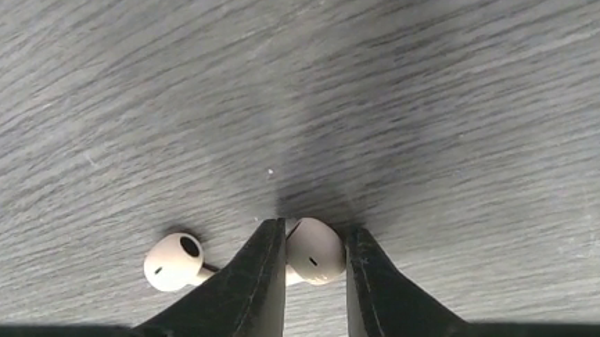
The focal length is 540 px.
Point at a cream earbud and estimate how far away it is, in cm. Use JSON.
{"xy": [316, 255], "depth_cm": 14.5}
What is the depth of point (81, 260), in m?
0.184
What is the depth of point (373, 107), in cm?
12.3
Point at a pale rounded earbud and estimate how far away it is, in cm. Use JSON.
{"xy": [175, 262], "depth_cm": 15.7}
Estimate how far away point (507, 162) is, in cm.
12.4
